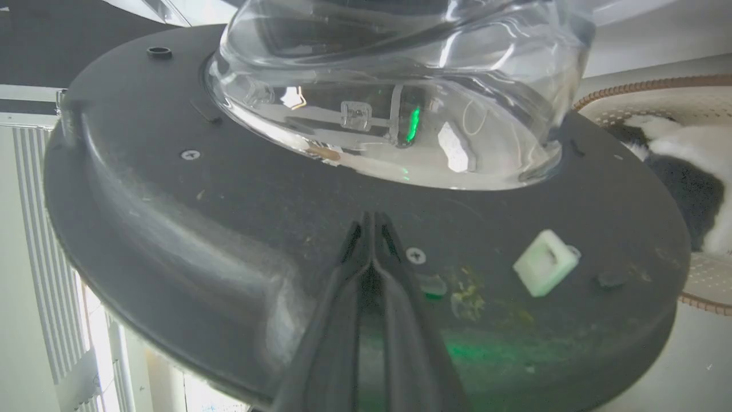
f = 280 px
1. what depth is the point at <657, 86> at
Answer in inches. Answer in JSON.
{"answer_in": 12.9}
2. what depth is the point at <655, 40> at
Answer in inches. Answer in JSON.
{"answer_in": 12.3}
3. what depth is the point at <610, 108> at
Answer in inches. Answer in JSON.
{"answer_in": 15.3}
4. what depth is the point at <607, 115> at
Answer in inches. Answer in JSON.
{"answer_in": 15.8}
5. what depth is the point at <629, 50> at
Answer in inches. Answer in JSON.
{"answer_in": 13.7}
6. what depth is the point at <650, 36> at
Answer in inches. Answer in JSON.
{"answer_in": 12.2}
